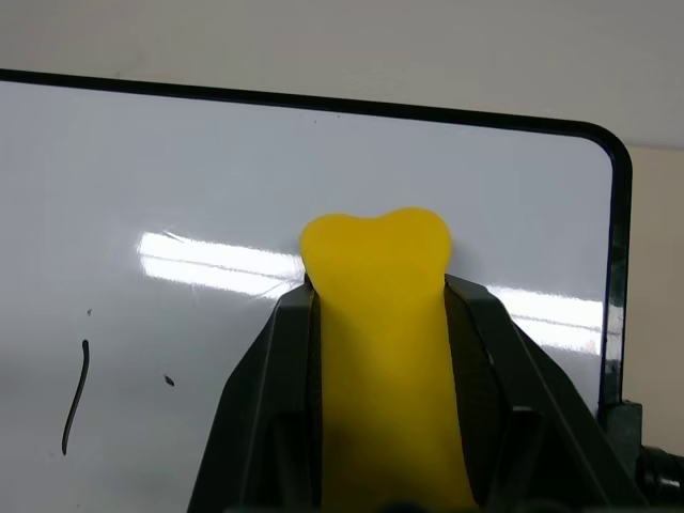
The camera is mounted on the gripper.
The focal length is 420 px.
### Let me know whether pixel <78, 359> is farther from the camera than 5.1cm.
yes

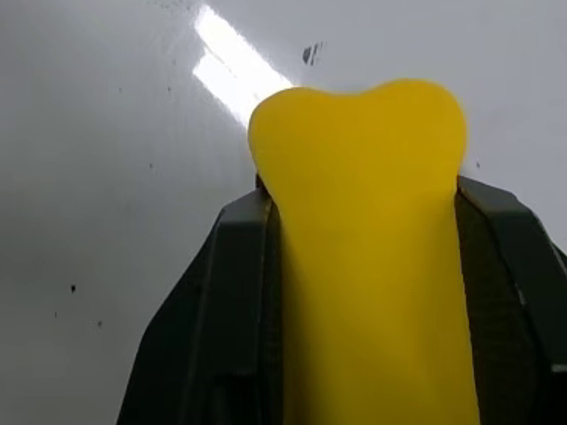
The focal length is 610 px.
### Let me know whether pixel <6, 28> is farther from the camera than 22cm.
no

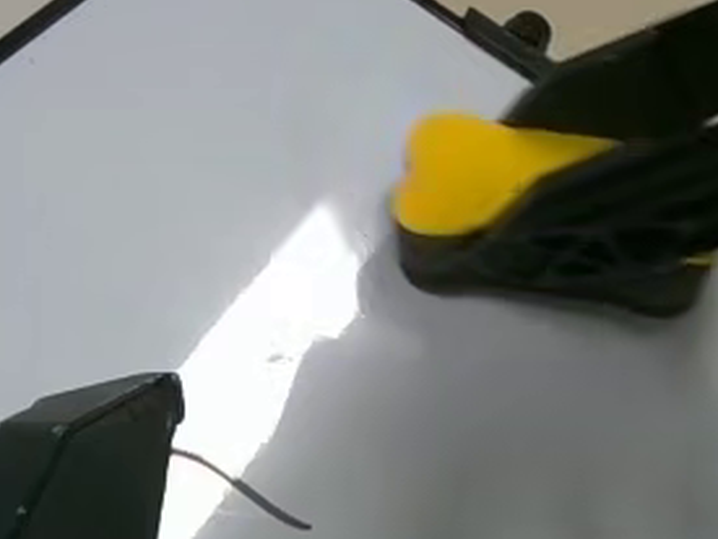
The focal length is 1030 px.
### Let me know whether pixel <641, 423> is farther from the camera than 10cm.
yes

